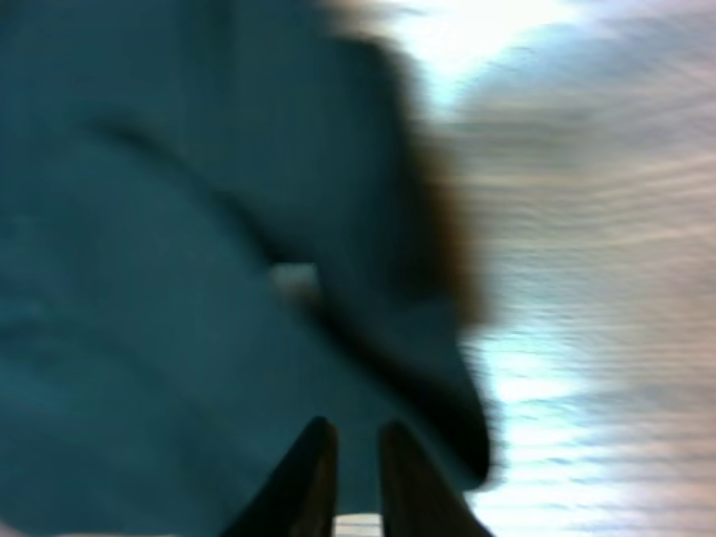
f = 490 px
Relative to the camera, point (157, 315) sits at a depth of 19.7 cm.
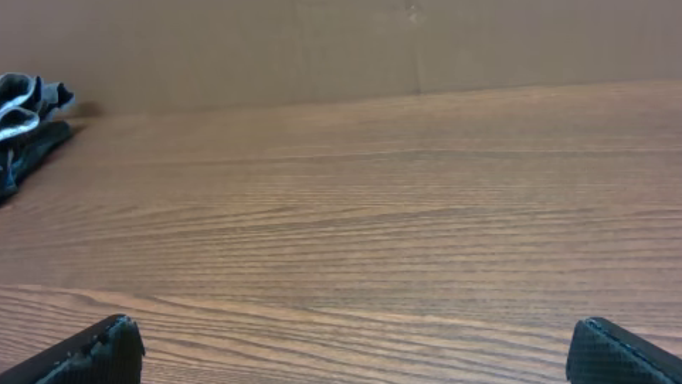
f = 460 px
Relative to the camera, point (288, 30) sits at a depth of 60.9 cm.
